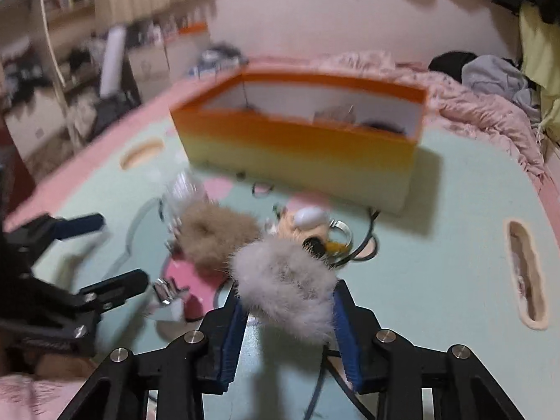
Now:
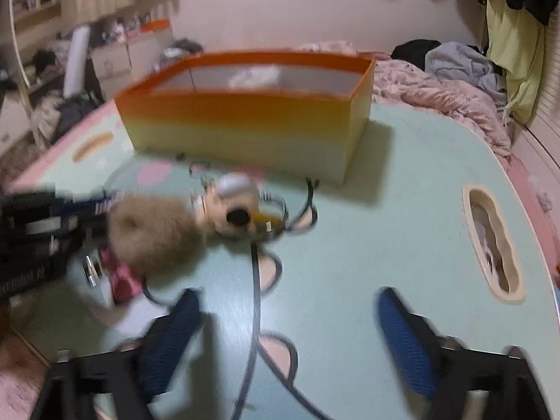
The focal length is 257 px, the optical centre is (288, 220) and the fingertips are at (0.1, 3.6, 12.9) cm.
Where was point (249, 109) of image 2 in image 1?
[319, 141]
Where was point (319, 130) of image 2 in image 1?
[385, 166]
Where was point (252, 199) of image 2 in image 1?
[325, 230]
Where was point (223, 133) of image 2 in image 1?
[289, 160]
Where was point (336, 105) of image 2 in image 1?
[403, 145]
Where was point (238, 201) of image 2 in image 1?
[314, 233]
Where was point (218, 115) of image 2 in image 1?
[286, 143]
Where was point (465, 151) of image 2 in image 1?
[505, 180]
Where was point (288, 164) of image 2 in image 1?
[352, 194]
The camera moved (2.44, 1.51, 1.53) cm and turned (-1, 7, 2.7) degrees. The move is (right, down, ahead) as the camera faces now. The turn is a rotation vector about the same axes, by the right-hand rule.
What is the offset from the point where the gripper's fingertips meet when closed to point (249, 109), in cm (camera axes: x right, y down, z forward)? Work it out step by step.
Same point in image 1: (319, 141)
Lens distortion: too large to triangulate
Estimated depth ≈ 16.2 cm
Right of the camera ≈ -2.6 cm
Down from the camera ≈ -7.6 cm
From the fingertips = (right, down, depth) - fingertips = (-2.6, -7.6, 16.2) - (0.1, 3.6, 12.9) = (-2.7, -11.2, 3.3) cm
Is that point where the fingertips would close? no
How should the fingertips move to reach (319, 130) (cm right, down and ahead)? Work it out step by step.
Same point in image 1: (385, 166)
Lens distortion: small
With the camera's turn undone = (385, 166) rotated by (1, -7, -2.7) degrees = (348, 160)
Disparity in y = 160 - 130 = 30 px
Pixels from centre = 160 - 220 = -60 px
Depth = (focal length × move down - pixels from centre × move ahead) / disparity = (257 × 1.51 - (-60) × 1.53) / 30 = (388.07 - (-91.8)) / 30 = 479.87 / 30 = 16.0 cm
Right of the camera ≈ 2.1 cm
Down from the camera ≈ -5.9 cm
From the fingertips = (right, down, depth) - fingertips = (2.1, -5.9, 16.0) - (0.1, 3.6, 12.9) = (2.0, -9.5, 3.1) cm
Is that point where the fingertips would close? no
